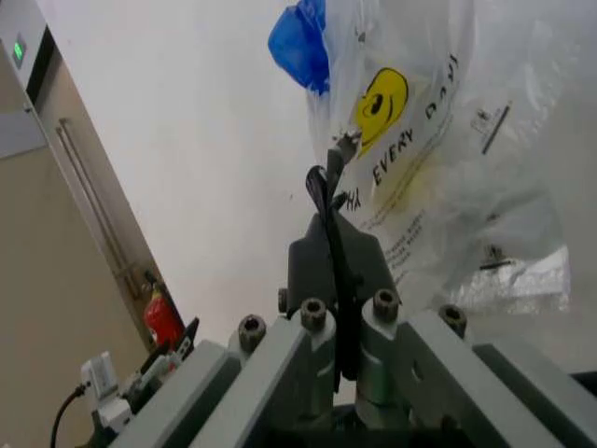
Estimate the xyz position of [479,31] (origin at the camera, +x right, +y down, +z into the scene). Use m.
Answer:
(0.259, -0.204, 0.422)

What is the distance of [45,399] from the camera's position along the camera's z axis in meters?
1.609

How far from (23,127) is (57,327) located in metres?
0.924

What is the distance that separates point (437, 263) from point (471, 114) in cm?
17.3

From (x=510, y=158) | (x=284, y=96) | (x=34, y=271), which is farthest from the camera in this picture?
(x=34, y=271)

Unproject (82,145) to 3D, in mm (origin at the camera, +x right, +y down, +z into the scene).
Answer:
(-2245, -621, 3124)

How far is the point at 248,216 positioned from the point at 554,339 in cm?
60.2

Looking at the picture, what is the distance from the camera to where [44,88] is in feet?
10.592

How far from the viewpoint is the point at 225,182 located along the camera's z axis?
722mm

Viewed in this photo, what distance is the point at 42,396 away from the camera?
5.255 ft

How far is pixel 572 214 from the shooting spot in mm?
428

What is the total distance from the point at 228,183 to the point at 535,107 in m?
0.584

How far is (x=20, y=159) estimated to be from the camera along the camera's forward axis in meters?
1.751

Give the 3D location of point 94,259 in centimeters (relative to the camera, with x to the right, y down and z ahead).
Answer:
(-132.1, 17.0, 195.0)

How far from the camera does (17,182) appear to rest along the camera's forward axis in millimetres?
1715

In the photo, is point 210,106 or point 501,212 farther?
point 210,106

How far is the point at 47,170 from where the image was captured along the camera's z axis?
6.052 ft

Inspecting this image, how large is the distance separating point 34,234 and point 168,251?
1408mm

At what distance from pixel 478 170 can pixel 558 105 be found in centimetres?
11.7

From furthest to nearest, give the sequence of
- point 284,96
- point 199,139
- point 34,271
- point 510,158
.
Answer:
1. point 34,271
2. point 199,139
3. point 284,96
4. point 510,158

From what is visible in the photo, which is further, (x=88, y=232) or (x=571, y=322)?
(x=88, y=232)

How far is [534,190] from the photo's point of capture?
0.399m

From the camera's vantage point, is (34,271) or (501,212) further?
(34,271)
